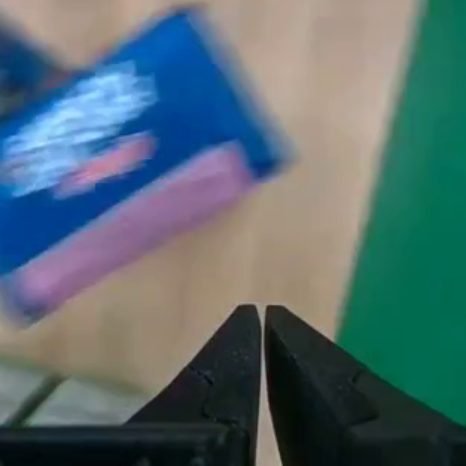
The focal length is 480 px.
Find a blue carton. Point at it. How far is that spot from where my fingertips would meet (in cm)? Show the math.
Where the fingertips would meet: at (263, 325), depth ≈ 11.0 cm
Blue carton: at (143, 148), depth ≈ 10.1 cm
Ahead = object depth - fingertip depth = 10.1 - 11.0 = -0.9 cm
Right of the fingertips ≈ -2.6 cm
Down from the fingertips ≈ -3.9 cm
Total distance = √(ahead² + right² + down²) = √((-0.9)² + (-2.6)² + (-3.9)²) = 4.8 cm
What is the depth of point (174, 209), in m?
0.103
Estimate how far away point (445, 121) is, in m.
0.261
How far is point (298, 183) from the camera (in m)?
0.222
